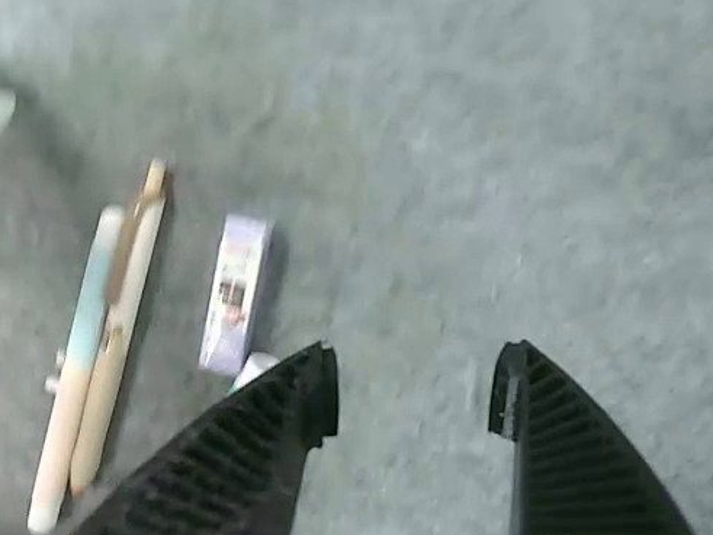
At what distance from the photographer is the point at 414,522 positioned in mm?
274

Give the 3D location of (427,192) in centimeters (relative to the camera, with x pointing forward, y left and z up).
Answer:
(25.1, -2.7, 2.9)

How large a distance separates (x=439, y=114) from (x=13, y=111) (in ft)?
0.536

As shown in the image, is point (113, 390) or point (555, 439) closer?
point (555, 439)

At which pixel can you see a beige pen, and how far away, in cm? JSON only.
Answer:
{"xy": [131, 292], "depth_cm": 25.7}

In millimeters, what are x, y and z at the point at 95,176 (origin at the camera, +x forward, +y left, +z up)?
(261, 101, 35)

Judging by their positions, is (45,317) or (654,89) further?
(45,317)

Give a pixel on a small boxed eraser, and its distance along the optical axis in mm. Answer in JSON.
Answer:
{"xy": [234, 292], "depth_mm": 248}

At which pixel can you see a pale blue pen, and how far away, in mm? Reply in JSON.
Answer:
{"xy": [79, 365], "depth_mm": 265}

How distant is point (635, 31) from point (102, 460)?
10.57 inches

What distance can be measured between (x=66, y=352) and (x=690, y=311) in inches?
9.61

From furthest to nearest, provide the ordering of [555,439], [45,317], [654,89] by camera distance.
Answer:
1. [45,317]
2. [654,89]
3. [555,439]

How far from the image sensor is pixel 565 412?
0.344 ft

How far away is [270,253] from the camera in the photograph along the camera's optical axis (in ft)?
0.853

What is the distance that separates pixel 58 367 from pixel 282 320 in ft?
0.312

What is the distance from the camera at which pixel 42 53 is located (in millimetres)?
256

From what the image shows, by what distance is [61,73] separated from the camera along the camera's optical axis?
10.09 inches

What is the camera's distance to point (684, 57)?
0.236 m

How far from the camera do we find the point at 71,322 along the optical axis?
0.892ft

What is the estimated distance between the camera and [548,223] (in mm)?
249
